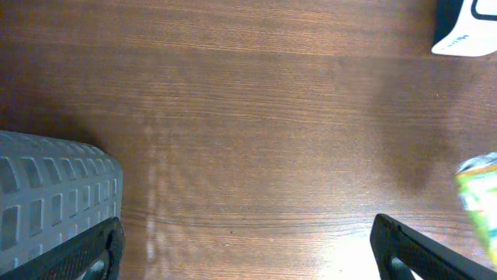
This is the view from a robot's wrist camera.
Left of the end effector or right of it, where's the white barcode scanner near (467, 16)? right
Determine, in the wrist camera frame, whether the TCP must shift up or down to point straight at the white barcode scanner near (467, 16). up
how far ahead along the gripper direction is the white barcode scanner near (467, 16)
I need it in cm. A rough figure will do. 29
